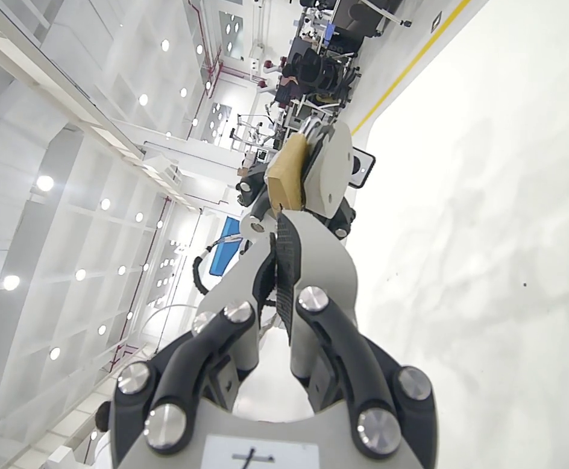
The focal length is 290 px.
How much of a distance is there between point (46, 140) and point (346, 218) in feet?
13.665

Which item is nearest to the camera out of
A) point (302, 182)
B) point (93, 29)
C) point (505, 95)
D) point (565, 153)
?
point (302, 182)

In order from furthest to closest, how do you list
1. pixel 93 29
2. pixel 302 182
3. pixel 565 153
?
pixel 93 29 > pixel 565 153 > pixel 302 182

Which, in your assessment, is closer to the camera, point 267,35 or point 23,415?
point 23,415

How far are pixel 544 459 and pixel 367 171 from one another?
23.7 cm

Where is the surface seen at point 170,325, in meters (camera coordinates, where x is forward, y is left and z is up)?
(5.876, 2.384, -1.908)

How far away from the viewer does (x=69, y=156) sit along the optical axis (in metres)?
3.501

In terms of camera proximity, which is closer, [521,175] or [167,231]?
[521,175]

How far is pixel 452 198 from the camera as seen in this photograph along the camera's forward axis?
332 millimetres

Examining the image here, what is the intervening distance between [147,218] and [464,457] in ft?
22.031

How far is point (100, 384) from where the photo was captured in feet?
17.258

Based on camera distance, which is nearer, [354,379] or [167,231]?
[354,379]

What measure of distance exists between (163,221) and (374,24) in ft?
17.252

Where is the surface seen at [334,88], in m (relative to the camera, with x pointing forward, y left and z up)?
(4.382, -0.767, 2.232)

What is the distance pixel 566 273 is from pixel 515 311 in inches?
1.78

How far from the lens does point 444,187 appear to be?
35.2 centimetres

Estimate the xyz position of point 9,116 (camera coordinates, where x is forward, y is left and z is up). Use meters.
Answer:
(2.527, 2.805, 1.219)

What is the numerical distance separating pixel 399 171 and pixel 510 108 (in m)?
0.200

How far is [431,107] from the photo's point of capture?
1.395 ft

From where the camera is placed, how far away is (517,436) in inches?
7.59

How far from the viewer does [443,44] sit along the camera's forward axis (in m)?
1.948

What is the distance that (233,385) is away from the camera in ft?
0.278

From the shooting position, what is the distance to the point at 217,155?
492.4 centimetres
